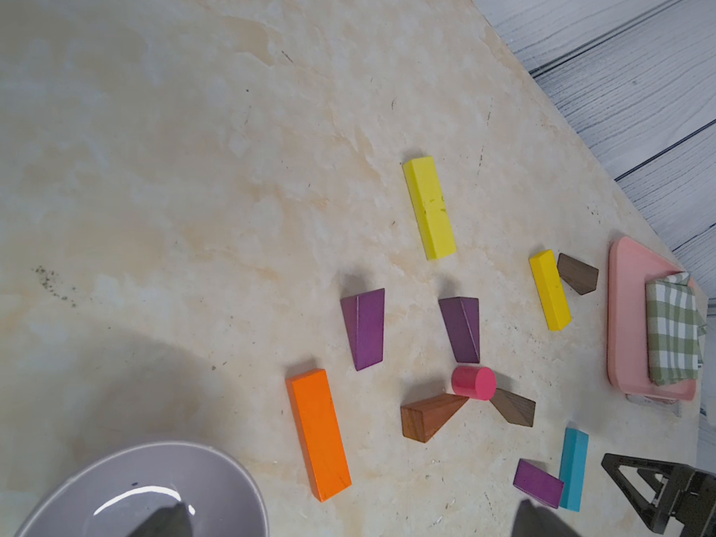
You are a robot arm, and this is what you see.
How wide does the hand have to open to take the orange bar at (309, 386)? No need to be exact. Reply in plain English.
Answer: A gripper closing on the orange bar at (309, 386) needs an opening of about 3 cm.
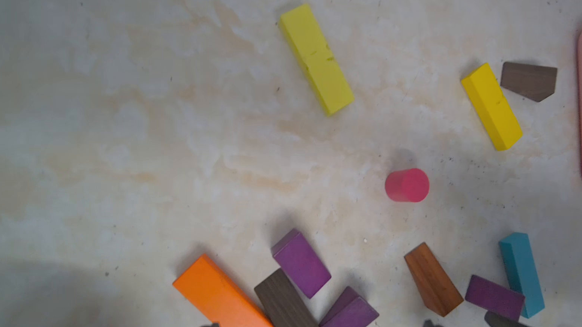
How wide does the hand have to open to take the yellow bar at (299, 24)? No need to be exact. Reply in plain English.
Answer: A gripper closing on the yellow bar at (299, 24) needs an opening of about 3 cm.
